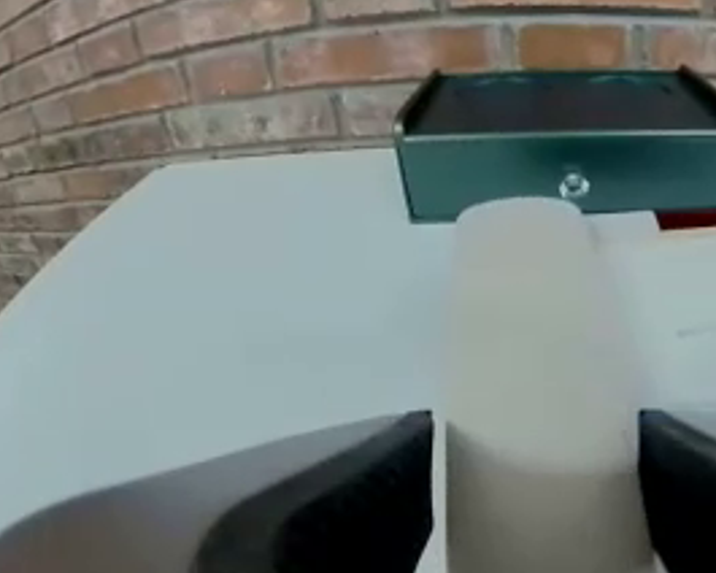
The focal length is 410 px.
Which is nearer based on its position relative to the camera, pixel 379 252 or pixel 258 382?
pixel 258 382

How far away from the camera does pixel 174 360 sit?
29.0cm

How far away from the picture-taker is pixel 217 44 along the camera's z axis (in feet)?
1.384

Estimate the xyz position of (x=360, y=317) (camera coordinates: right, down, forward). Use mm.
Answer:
(1, 19, 263)

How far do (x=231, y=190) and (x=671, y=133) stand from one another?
420 millimetres

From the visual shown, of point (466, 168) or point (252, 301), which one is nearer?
point (466, 168)

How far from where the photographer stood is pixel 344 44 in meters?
0.372

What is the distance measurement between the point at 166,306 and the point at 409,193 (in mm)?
205

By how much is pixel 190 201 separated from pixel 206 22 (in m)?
0.187

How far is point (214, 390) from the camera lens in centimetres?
26.0

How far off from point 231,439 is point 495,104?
0.283 metres

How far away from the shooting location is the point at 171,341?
305 millimetres

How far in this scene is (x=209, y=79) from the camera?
45.6 centimetres

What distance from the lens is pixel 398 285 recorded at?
0.894 ft

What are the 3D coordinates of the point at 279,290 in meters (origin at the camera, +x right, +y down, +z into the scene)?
(-0.055, 0.003, 0.308)

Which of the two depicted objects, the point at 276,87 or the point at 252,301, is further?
the point at 276,87

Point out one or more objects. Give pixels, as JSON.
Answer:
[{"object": "handset", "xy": [544, 417]}]

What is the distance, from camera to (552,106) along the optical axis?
258 millimetres
